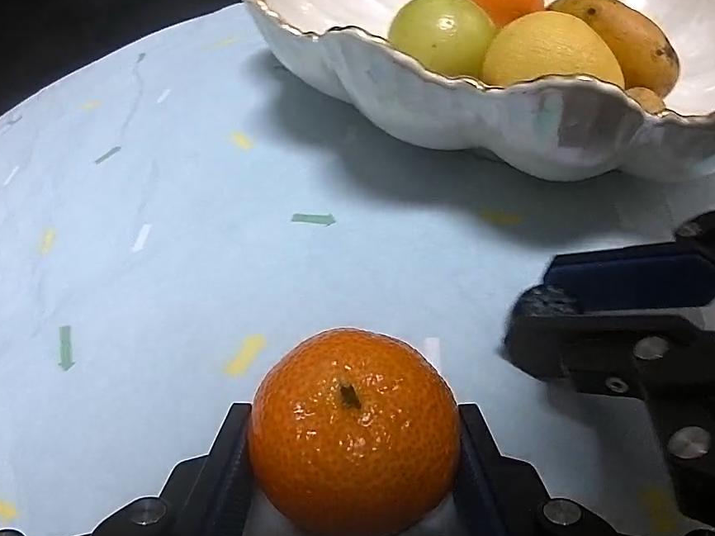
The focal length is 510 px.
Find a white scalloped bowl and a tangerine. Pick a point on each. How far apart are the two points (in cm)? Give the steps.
White scalloped bowl: at (324, 3), depth: about 23.3 cm
Tangerine: at (352, 424), depth: about 9.1 cm
Gap in the image plane: about 17.2 cm
Depth gap = 23.3 - 9.1 = 14.2 cm
Total distance = sqrt(gap in the image plane^2 + depth gap^2) = sqrt(17.2^2 + 14.2^2) = 22.3 cm
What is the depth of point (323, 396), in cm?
9.4
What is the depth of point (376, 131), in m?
0.211
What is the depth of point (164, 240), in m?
0.178
